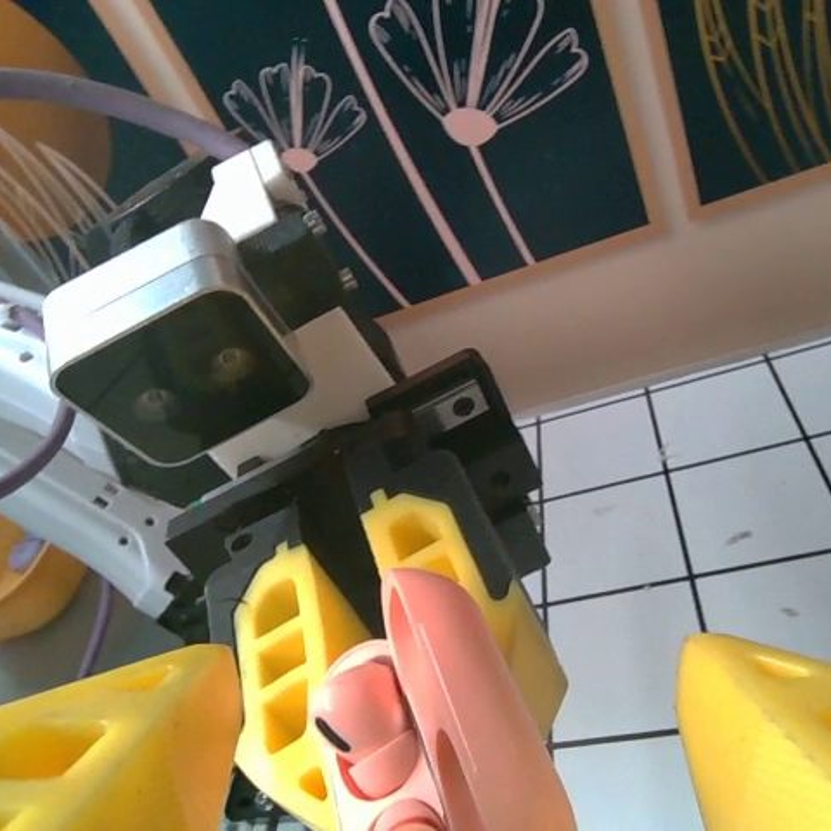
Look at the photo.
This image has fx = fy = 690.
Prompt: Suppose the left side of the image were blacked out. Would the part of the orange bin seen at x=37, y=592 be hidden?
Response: Yes.

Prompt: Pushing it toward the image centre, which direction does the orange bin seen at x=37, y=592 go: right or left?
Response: Right.

